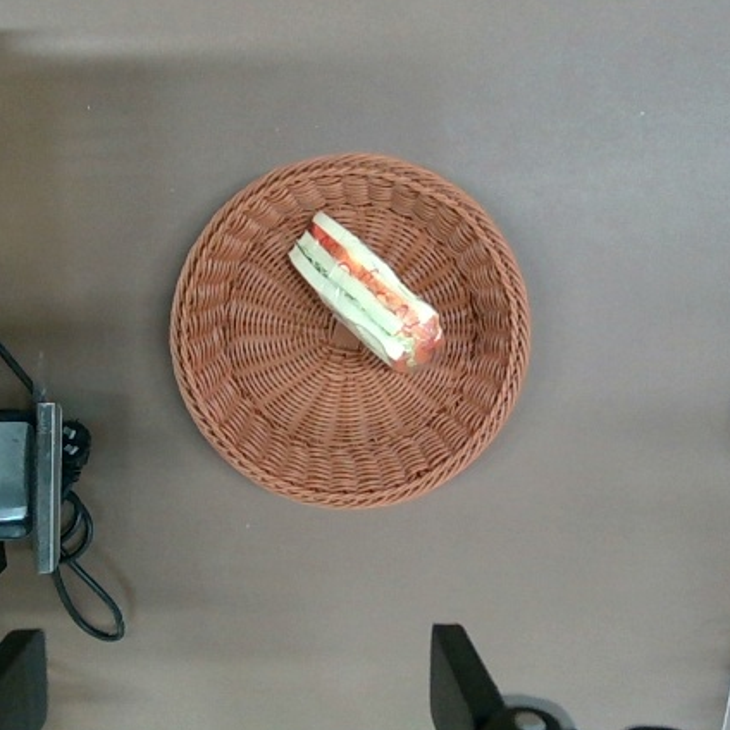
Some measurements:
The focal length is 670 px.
After a vertical flip (top swapped with bottom), which half of the image would the part of the basket at [245, 383] be in, right or left?
Answer:
left
Which border of the frame, left or right, lies furthest from the basket at [245, 383]?
Answer:
right
Would the basket at [245, 383] overhang the gripper less than the sandwich does?
Answer:
no
Would it be a mistake to say the sandwich is bigger than the basket at [245, 383]?
Answer:
yes
